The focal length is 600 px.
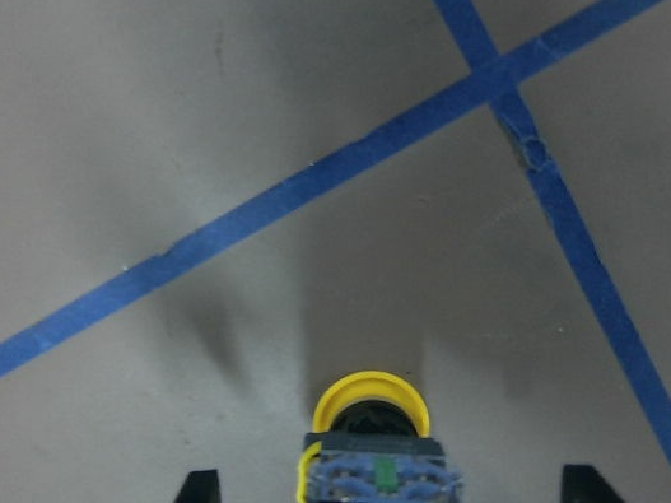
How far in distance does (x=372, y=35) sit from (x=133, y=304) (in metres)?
0.116

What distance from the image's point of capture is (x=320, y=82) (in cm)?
18.6

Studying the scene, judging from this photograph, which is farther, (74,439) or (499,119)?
(74,439)

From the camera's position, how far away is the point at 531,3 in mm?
180

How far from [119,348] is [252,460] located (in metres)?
0.060

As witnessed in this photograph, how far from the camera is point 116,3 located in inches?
7.23

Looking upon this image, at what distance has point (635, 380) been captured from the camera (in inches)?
7.85

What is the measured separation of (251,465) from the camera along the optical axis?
207mm

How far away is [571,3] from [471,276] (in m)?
0.088

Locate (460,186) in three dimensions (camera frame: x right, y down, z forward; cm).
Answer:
(4.0, -2.1, 19.0)

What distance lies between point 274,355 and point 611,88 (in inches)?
5.40

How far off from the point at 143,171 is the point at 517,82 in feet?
0.396

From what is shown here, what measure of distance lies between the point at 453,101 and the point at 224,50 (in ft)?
0.238

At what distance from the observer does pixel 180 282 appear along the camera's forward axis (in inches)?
7.78

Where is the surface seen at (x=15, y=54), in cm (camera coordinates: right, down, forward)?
(-9.8, -6.1, 18.7)

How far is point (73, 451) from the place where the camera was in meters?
0.207

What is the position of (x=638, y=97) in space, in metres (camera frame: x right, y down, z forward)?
(0.094, -0.048, 0.183)

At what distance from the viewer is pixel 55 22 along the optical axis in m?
0.185

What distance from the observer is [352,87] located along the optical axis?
0.610ft
